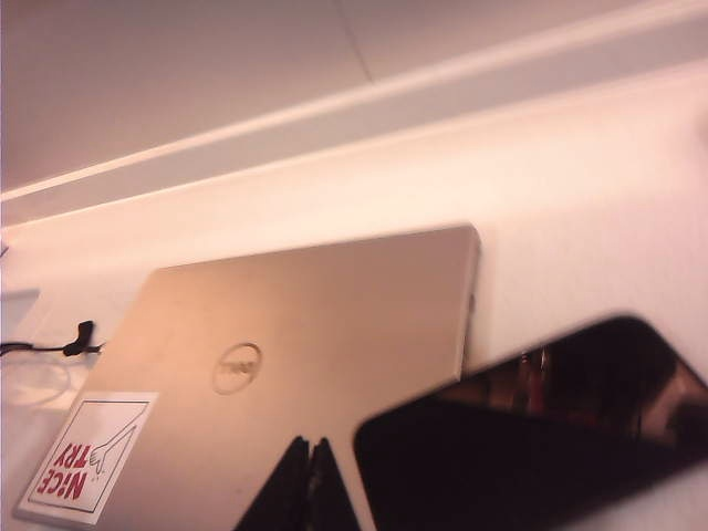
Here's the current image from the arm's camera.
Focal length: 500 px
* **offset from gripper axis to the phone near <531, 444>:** right 0.090 m, down 0.122 m
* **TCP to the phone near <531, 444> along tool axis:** 0.104 m
